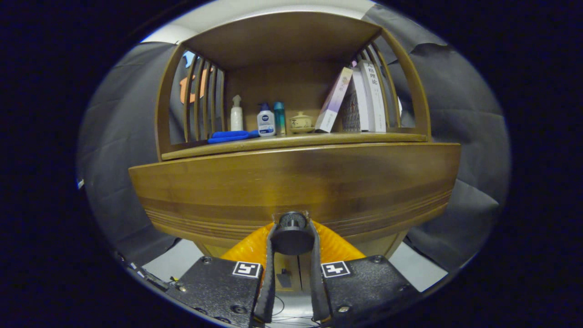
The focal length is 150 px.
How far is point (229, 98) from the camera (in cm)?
46.7
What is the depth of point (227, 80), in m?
0.443
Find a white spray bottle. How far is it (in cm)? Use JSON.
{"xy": [236, 114], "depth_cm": 45.0}
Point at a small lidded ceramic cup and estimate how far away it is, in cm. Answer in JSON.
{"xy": [301, 121], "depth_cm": 42.9}
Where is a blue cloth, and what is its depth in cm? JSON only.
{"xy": [229, 135], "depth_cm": 37.2}
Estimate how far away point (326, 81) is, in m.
0.456
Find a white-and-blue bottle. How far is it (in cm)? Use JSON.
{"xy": [265, 120], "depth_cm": 46.0}
